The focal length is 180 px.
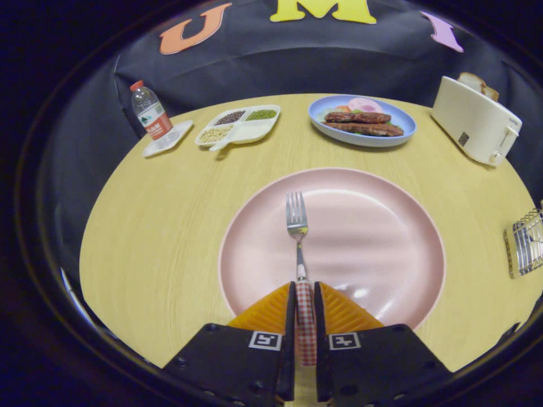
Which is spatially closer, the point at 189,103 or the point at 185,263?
the point at 185,263

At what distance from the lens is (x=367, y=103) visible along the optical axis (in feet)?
0.98

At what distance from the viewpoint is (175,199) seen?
249mm

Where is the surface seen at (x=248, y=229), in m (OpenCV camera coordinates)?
(-0.023, 0.029, 0.174)

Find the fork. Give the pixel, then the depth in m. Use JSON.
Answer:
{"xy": [297, 226], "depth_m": 0.174}

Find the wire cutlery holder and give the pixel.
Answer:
[533, 241]

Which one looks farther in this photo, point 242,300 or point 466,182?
point 466,182

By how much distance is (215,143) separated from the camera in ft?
0.97

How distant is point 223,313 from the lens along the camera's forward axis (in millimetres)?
134

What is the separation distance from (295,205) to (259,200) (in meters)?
0.04

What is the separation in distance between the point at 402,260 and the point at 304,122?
1.019ft

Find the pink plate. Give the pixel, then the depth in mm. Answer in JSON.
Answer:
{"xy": [375, 237], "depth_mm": 148}

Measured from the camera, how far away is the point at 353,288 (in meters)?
0.12

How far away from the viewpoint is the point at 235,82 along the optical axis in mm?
477

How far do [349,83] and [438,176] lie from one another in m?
0.47

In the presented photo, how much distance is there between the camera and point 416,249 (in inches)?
4.99

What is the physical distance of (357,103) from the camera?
0.30 meters

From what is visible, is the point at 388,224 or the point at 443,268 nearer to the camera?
the point at 443,268

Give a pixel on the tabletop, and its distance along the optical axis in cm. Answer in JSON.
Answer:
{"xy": [160, 226], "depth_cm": 22.0}

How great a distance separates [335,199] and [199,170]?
0.721ft

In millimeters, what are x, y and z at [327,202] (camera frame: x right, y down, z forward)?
(59, -1, 185)
